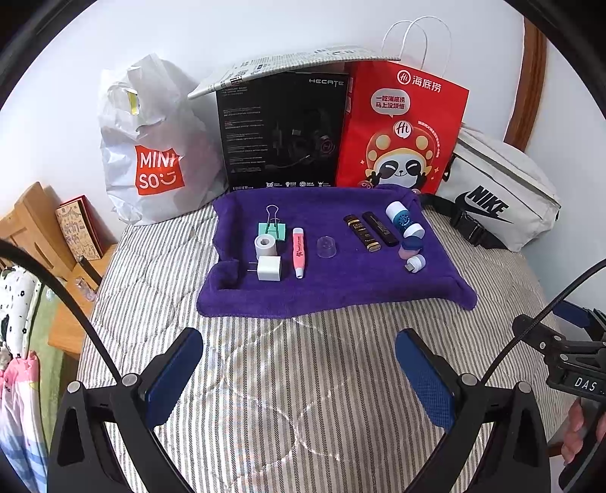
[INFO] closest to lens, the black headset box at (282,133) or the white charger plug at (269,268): the white charger plug
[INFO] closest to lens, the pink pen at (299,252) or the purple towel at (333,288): the purple towel
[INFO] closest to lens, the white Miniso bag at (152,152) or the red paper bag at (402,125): the white Miniso bag
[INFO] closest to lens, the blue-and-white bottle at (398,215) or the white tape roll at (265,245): the white tape roll
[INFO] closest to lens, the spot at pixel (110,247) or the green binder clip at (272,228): the green binder clip at (272,228)
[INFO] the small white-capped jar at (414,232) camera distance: 335 millimetres
